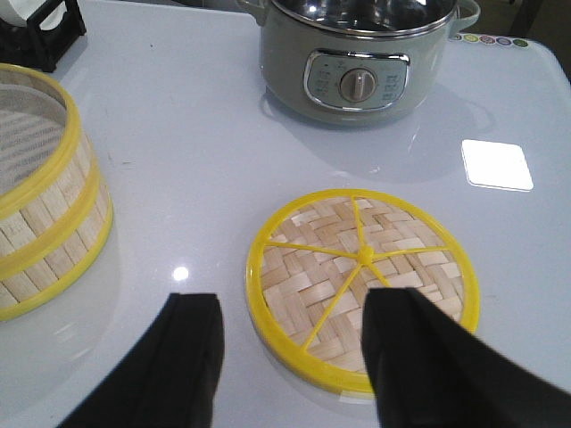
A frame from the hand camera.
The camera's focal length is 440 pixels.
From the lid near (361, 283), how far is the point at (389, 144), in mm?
About 238 millimetres.

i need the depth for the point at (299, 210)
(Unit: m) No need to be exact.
About 0.46 metres.

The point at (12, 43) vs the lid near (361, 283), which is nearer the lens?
The lid near (361, 283).

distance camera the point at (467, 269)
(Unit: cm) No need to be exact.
About 43 centimetres.

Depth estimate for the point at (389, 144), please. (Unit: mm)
About 566 millimetres.

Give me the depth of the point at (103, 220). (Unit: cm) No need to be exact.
About 44 centimetres.

